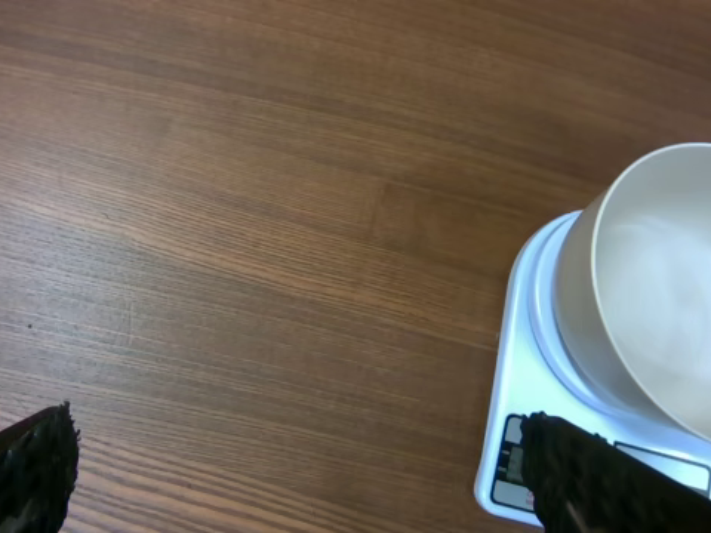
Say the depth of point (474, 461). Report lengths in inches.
About 12.6 inches

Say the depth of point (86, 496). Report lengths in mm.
About 268 millimeters

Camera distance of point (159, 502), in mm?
About 275 millimeters

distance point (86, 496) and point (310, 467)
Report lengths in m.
About 0.134 meters

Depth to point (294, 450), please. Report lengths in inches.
About 11.8 inches

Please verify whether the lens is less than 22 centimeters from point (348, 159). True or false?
False

